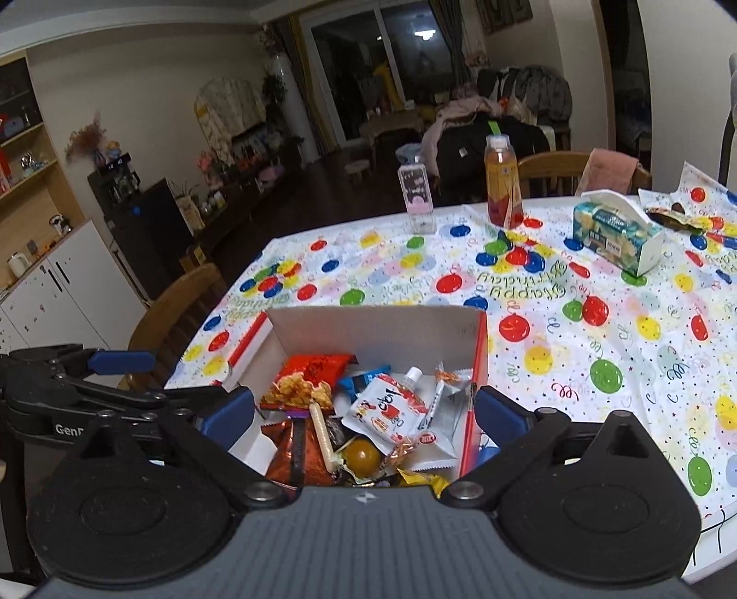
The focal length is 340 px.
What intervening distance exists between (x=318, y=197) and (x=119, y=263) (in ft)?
6.500

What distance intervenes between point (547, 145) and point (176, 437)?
2.178 meters

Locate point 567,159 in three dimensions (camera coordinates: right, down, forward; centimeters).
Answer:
(60.5, -44.0, 83.2)

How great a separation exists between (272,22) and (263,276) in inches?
194.14

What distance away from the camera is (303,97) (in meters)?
4.229

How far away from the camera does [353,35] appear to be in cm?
373.5

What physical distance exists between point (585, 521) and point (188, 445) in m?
0.082

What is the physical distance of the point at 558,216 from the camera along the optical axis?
62.1 cm

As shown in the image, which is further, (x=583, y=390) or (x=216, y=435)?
(x=583, y=390)

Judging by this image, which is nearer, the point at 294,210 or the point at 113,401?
the point at 113,401

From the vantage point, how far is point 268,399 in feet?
1.326

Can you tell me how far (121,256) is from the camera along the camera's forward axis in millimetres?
2137

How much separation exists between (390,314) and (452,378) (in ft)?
0.318

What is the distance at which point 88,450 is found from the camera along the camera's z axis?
0.188 ft

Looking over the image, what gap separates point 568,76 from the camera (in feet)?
4.839

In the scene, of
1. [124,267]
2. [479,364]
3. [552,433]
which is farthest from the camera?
[124,267]

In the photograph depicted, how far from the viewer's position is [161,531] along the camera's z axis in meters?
0.039

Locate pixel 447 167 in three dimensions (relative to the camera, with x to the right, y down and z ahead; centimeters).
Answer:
(48.7, -81.7, 185.8)

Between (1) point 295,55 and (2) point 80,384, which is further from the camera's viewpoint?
(1) point 295,55

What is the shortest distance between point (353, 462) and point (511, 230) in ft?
1.726

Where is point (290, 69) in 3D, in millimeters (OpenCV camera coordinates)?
(-1048, -3356, 3947)

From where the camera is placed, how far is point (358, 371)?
1.484ft

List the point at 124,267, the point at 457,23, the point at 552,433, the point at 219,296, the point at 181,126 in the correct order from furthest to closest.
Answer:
1. the point at 457,23
2. the point at 181,126
3. the point at 124,267
4. the point at 219,296
5. the point at 552,433
